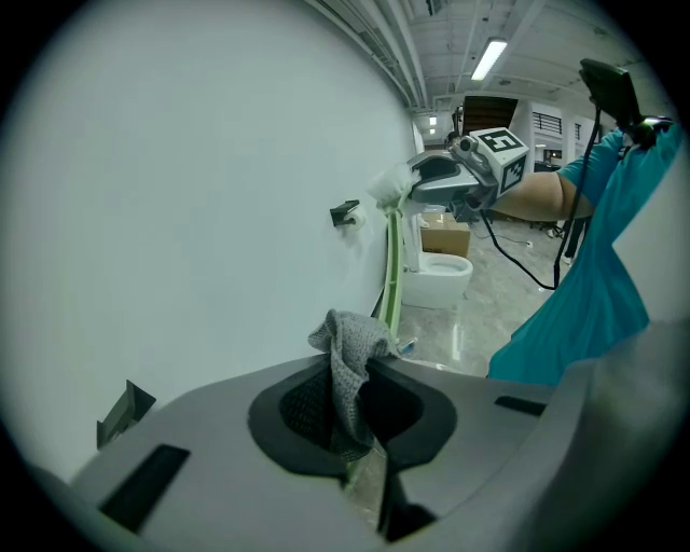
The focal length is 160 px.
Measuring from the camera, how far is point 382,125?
1.36 m

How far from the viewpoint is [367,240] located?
1205 mm

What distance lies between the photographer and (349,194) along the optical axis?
0.93 metres

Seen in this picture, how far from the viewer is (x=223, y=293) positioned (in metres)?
0.40

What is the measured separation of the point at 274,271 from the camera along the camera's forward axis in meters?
0.54

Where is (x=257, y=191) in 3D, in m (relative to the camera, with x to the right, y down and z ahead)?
(-0.274, -0.262, 0.445)

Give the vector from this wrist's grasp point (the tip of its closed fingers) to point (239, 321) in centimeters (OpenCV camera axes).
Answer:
(-32.8, 9.3, 33.1)

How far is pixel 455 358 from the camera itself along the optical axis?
1035 millimetres

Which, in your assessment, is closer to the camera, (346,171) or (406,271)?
(346,171)

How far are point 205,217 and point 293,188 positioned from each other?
34.6 cm

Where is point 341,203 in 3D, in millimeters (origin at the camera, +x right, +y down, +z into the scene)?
(-16, -397, 862)

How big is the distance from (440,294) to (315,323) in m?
1.18

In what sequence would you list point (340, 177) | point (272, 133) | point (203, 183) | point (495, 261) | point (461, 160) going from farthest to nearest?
point (495, 261) > point (340, 177) > point (272, 133) > point (203, 183) > point (461, 160)

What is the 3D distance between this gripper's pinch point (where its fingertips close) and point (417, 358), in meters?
1.32

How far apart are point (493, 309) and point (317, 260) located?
1706 millimetres

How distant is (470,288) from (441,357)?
92.2 centimetres

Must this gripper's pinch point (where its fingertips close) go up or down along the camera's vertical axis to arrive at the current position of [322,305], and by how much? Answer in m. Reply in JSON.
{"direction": "down", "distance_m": 0.104}

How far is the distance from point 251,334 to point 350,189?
928 millimetres

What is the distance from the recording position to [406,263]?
1281 millimetres

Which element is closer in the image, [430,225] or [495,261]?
[430,225]

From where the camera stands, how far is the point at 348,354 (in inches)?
3.77

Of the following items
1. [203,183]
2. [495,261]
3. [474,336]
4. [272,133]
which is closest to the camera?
[203,183]

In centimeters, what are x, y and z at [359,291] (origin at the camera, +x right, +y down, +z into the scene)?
(11.2, 12.5, 116.5)

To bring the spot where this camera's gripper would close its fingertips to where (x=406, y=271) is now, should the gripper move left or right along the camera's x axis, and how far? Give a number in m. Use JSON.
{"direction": "right", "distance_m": 0.520}

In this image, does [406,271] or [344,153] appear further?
[406,271]

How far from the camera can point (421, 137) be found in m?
4.16

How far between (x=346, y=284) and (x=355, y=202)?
1.577ft
